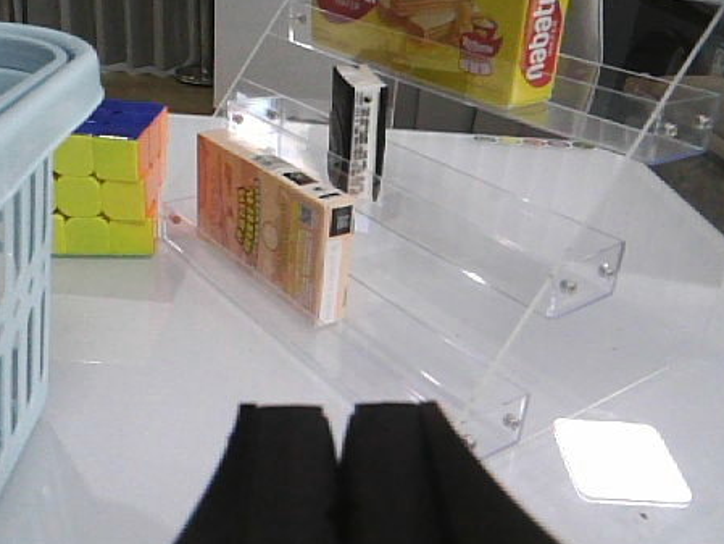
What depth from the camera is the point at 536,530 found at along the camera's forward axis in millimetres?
85

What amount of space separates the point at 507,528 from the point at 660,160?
1.150 feet

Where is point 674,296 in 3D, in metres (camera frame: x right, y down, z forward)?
(0.224, 0.017, 0.587)

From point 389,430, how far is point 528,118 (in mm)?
368

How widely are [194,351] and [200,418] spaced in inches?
2.49

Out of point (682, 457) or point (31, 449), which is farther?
point (682, 457)

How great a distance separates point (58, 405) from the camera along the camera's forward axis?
0.409 m

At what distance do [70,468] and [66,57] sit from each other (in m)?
0.187

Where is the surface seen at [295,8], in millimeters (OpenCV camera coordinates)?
(-49, -195, 583)

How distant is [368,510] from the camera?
3.63 inches

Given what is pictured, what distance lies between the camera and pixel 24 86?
274 mm

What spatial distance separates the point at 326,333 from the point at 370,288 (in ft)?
0.222

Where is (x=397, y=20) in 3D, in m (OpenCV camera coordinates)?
(0.023, -0.160, 0.504)

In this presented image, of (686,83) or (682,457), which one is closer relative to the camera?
(686,83)

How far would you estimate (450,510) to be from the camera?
8.8 cm

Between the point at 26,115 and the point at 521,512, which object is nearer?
the point at 521,512

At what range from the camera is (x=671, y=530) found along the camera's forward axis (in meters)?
0.378

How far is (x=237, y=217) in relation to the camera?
53.7cm

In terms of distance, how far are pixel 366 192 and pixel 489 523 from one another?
419mm

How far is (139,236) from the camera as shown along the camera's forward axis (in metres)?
0.554

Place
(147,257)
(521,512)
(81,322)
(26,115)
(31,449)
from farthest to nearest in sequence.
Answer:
(147,257) → (81,322) → (31,449) → (26,115) → (521,512)

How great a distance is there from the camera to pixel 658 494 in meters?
0.399

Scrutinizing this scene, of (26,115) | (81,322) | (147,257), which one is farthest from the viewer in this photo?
(147,257)
